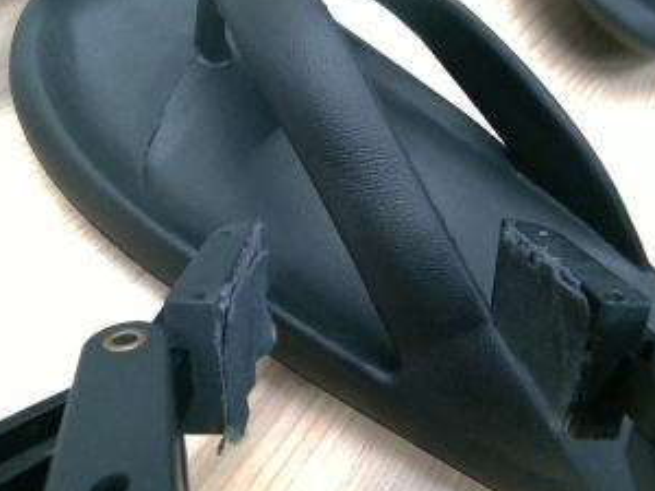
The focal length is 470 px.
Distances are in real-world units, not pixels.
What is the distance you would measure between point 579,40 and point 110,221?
0.810ft

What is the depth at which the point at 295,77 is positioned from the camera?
0.113 meters

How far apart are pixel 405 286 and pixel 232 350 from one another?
51 mm

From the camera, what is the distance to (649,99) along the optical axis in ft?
0.796

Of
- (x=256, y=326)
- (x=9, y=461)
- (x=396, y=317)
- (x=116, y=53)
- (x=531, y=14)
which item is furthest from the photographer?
(x=531, y=14)

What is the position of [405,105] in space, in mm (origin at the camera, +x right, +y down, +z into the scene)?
(27, -49, 166)

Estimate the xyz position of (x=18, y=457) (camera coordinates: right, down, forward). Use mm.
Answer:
(-42, 29, 64)

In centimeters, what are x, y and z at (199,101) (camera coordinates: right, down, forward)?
(-4.1, -4.7, 15.4)

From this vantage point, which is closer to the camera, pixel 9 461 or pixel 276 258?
pixel 9 461

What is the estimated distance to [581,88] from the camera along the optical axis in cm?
23.2

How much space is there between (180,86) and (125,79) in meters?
0.017

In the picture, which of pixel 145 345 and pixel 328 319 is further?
pixel 328 319

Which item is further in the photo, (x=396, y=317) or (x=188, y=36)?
(x=188, y=36)

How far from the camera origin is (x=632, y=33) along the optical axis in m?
0.227

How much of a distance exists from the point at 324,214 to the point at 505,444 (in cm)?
7.6

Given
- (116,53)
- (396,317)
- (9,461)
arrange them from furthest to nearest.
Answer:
1. (116,53)
2. (396,317)
3. (9,461)

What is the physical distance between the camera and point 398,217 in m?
0.112

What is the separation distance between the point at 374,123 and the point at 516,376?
0.065 m

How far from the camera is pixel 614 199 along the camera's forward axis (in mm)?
154

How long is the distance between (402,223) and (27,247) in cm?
10.9

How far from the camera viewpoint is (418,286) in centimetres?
11.4

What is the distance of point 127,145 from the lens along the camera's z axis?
143 millimetres

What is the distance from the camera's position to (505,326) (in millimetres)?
99
